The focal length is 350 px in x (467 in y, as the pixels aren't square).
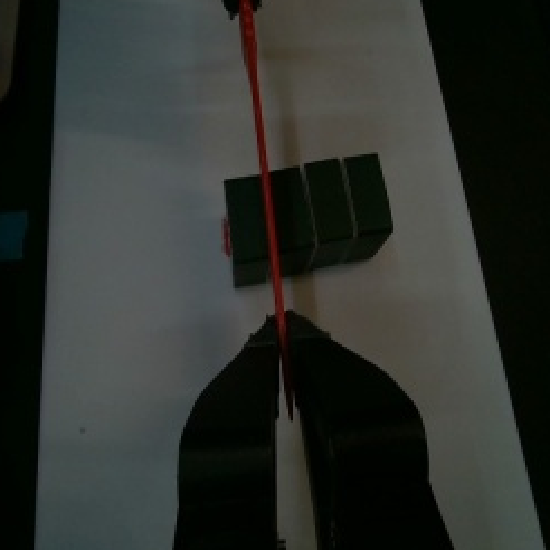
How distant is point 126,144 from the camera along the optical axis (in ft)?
0.726

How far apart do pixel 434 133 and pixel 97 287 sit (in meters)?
0.226

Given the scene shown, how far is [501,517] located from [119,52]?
31.5 centimetres

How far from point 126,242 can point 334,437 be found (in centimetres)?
17.3

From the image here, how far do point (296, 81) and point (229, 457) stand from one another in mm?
211

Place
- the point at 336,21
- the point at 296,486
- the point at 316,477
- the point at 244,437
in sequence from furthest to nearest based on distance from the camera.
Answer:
the point at 336,21 → the point at 296,486 → the point at 316,477 → the point at 244,437

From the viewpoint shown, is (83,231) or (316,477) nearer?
(316,477)

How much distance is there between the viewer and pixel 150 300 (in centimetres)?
19.9

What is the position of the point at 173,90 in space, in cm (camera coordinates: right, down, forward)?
(-6.8, -9.3, 23.1)

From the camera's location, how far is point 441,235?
8.40 inches

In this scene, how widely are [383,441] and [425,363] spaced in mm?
140

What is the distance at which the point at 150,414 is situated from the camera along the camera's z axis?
183 millimetres

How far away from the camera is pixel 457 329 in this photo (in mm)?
200

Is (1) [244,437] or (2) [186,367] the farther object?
(2) [186,367]

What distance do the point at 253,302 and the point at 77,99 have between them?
159mm

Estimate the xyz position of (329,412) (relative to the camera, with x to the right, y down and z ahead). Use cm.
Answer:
(1.2, 2.3, 7.7)

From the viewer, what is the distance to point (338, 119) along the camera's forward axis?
0.231 m

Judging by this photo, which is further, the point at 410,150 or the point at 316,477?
the point at 410,150

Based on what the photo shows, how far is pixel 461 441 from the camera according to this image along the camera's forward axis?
18.6 centimetres

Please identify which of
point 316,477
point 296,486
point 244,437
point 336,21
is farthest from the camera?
point 336,21

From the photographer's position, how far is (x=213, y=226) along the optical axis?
20.9cm

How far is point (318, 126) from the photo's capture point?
229 mm

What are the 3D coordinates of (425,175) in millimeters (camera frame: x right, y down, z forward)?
(98, -49, 223)
